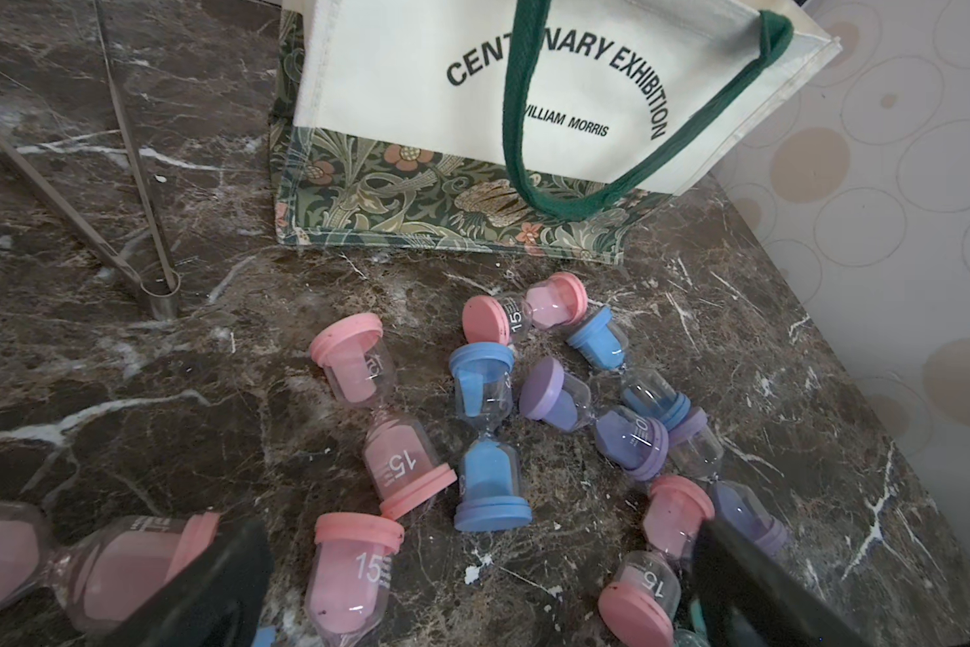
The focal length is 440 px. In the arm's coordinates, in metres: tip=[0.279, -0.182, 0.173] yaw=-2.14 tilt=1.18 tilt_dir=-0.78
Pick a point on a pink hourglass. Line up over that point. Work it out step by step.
Pink hourglass: pixel (356, 575)
Spot straight below the gripper: (340, 599)
Offset right in the image ≈ 0.005 m
Offset up in the image ≈ 0.008 m
Image right, in the arm's axes = (cos(yaw), sin(yaw)) = (cos(-2.14), sin(-2.14)) = (-0.539, -0.842)
Image up, in the arm's axes = (-sin(yaw), cos(yaw)) = (0.842, -0.539)
Move = offset right · image right + offset up · image up = 0.005 · (-0.539, -0.842) + 0.008 · (0.842, -0.539) = (0.004, -0.009) m
New position = tip + move = (0.279, -0.182) + (0.004, -0.009) = (0.283, -0.191) m
Distance to move = √(0.004² + (-0.009)²) = 0.010 m
Lined up before the move (within 0.02 m)? 0.010 < 0.02, so yes
